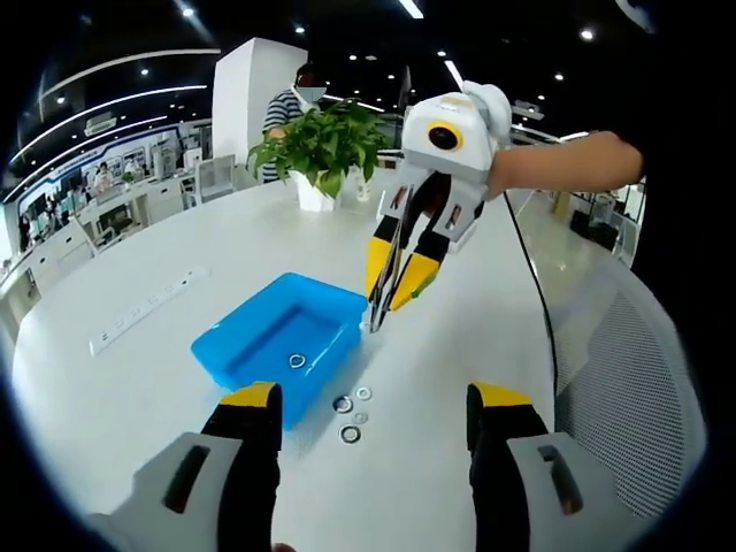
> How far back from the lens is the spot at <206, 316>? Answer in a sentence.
The distance between the lens and the spot at <206, 316> is 0.290 m.
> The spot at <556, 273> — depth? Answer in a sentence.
The spot at <556, 273> lies at roughly 2.203 m from the camera.
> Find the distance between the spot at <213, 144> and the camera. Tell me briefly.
The depth of the spot at <213, 144> is 2.631 m.
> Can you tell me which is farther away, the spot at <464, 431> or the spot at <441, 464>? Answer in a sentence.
Between the spot at <464, 431> and the spot at <441, 464>, the object deeper in the scene is the spot at <464, 431>.
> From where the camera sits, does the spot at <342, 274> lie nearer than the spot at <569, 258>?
yes
